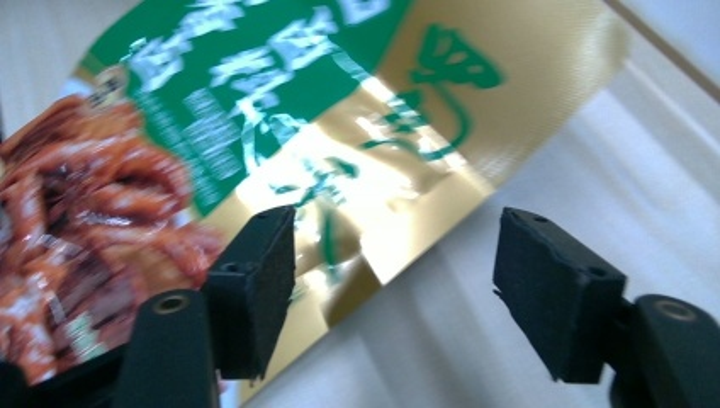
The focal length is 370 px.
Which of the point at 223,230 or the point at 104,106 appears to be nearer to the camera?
the point at 223,230

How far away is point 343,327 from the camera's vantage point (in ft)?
0.428

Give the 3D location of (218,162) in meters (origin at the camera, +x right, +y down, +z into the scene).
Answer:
(-0.055, -0.016, 0.142)

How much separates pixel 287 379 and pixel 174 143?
10.0 centimetres

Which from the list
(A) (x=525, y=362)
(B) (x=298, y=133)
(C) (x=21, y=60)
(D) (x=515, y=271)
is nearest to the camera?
(D) (x=515, y=271)

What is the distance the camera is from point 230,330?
0.068 metres

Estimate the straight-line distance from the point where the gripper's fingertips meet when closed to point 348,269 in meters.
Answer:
0.028

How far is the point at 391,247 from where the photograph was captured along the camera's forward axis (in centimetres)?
13.2

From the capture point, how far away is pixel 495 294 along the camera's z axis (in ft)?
0.419

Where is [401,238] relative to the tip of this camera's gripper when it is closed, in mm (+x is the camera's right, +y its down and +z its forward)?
(6, 6, 20)

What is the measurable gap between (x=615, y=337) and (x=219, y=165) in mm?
131

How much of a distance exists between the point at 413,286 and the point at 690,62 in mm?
142

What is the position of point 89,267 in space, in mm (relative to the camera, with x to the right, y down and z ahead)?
(-102, 24, 138)

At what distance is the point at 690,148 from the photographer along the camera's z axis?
0.137 meters

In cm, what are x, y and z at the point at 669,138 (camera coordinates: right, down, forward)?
(11.8, -2.5, 13.9)

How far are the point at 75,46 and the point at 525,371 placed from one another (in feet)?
0.859

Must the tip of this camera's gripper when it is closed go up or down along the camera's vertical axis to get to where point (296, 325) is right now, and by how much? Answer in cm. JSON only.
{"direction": "down", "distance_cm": 3.6}

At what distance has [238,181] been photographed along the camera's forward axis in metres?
0.141

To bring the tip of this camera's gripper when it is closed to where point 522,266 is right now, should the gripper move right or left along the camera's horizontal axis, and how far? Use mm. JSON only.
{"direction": "right", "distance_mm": 29}

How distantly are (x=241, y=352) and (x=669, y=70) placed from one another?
0.613 feet

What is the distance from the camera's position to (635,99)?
14.6 cm

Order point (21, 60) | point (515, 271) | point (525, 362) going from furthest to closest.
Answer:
point (21, 60) → point (525, 362) → point (515, 271)

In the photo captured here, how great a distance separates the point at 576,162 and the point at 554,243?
0.269 ft

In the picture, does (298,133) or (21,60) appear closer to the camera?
(298,133)

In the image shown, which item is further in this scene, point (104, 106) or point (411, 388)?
point (104, 106)

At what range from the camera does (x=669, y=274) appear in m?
0.123

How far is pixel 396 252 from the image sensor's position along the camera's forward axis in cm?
13.1
